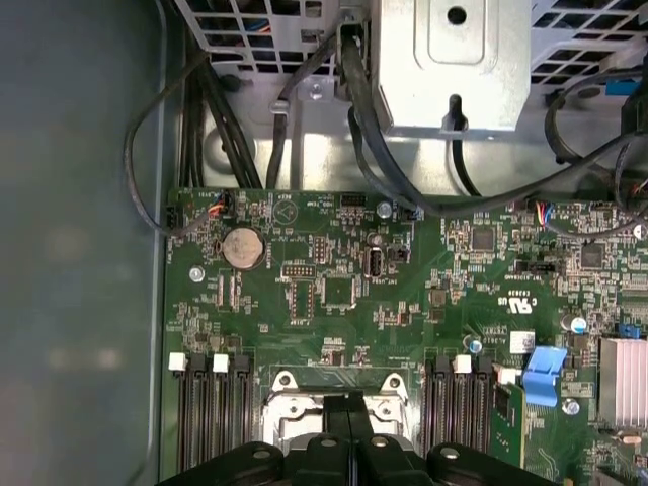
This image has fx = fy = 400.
Given point (336, 463) and point (555, 214), the farther one from the lens is point (555, 214).
As the crow flies, the cover @ (288, 405) to point (422, 19) is 172 mm.
Seen from the camera, the cover @ (288, 405) lies at a depth of 197 mm.
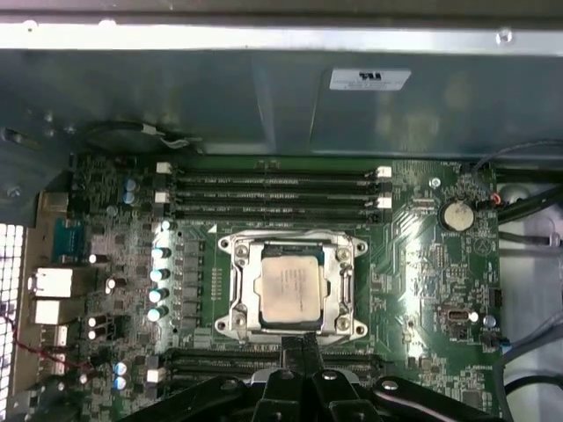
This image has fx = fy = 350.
As the crow flies, the round coin battery @ (457, 214) to point (360, 167) is 73 mm.
Seen from the camera, the round coin battery @ (457, 214) lies at a depth of 236 mm.
